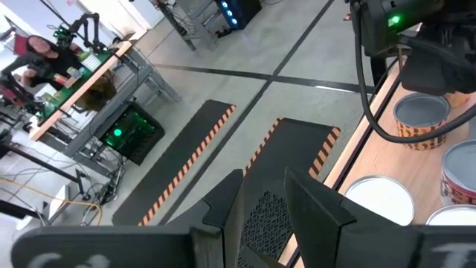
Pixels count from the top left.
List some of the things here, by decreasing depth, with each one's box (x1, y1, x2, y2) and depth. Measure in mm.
black computer tower: [94, 102, 165, 165], 2459 mm
black floor mat: [112, 100, 235, 226], 2102 mm
black floor mat: [239, 118, 340, 268], 1575 mm
orange patterned paper cup: [393, 93, 450, 150], 335 mm
white round lid: [345, 177, 414, 226], 252 mm
white round lid: [427, 205, 476, 226], 213 mm

